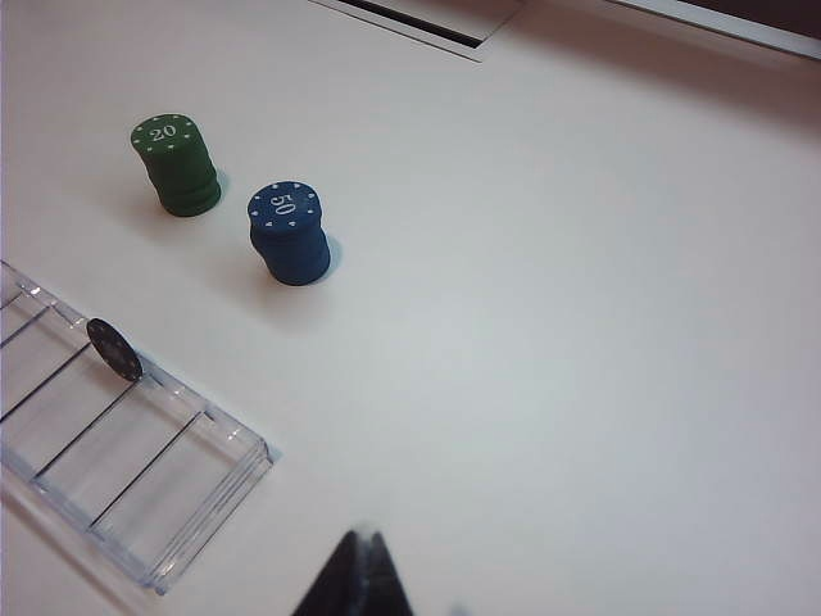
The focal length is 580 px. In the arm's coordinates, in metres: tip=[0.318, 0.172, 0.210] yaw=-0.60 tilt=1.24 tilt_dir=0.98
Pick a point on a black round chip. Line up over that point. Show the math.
Black round chip: pixel (114, 348)
Spot straight below the gripper: below the picture
Error right in the picture ~ -0.150 m
Error up in the picture ~ 0.137 m
Picture right, in the arm's axes = (cos(yaw), sin(yaw)) = (cos(-0.60), sin(-0.60)) = (0.825, -0.565)
Picture up, in the arm's axes = (-sin(yaw), cos(yaw)) = (0.565, 0.825)
Move = error right * picture right + error up * picture up = -0.150 * (0.825, -0.565) + 0.137 * (0.565, 0.825) = (-0.046, 0.198) m
Target = tip + move = (0.318, 0.172) + (-0.046, 0.198) = (0.272, 0.370) m
Length of the move = sqrt((-0.046)**2 + 0.198**2) = 0.203 m
Lined up already (within 0.02 m)? 0.203 >= 0.02, so no
